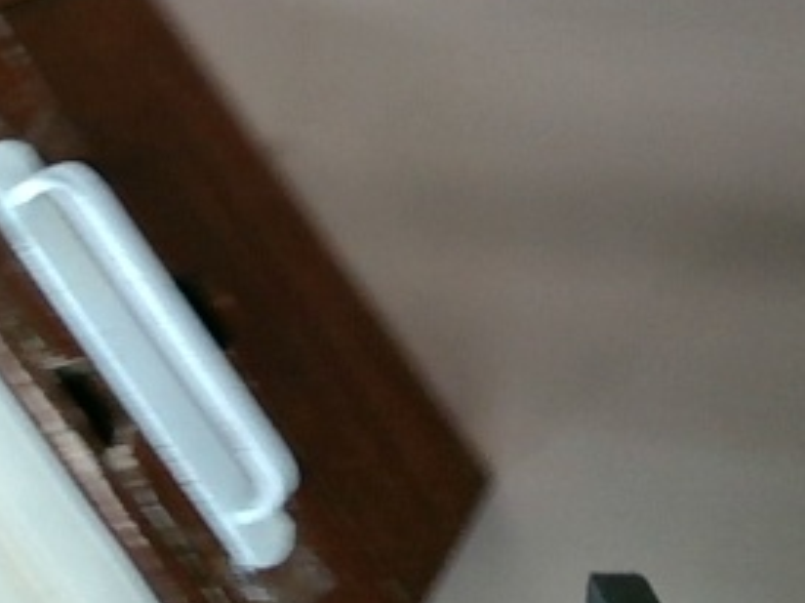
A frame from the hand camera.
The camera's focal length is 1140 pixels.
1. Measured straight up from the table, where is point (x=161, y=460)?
18.3 cm
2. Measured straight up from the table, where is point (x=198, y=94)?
1.9 cm
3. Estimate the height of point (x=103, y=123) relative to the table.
9.0 cm
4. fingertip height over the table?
37.6 cm
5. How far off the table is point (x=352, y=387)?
6.1 cm
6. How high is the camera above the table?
48.6 cm
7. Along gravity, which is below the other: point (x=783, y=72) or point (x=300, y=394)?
Point (x=783, y=72)
